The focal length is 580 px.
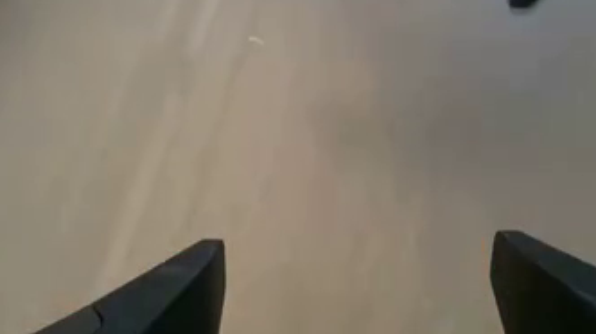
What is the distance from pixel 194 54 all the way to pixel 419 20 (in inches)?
5.72

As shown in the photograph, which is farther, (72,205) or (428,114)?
(428,114)

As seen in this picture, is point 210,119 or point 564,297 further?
point 210,119

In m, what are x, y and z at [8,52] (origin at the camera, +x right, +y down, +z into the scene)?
(-0.170, -0.067, 0.334)

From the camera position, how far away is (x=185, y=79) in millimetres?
340

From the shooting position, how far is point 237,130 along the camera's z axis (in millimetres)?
332

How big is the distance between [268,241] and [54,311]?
4.41 inches

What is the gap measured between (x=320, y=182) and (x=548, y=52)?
0.582 ft

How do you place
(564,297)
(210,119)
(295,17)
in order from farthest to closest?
(295,17)
(210,119)
(564,297)

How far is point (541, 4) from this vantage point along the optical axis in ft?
1.283

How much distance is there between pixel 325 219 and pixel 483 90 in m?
0.132

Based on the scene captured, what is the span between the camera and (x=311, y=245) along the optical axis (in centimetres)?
31.1

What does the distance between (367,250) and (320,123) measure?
79 mm

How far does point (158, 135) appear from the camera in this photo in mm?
325

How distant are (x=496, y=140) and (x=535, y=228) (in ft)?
0.183

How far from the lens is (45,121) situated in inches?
12.63

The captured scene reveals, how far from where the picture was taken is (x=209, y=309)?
0.093 m

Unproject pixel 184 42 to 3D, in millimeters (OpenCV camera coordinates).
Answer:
(-69, -75, 350)

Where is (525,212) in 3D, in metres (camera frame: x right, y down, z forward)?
(0.129, 0.026, 0.333)

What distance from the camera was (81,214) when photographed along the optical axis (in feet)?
0.996

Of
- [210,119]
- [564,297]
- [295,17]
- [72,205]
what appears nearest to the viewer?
[564,297]

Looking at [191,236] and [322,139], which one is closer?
[191,236]

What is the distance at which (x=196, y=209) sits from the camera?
1.023 ft
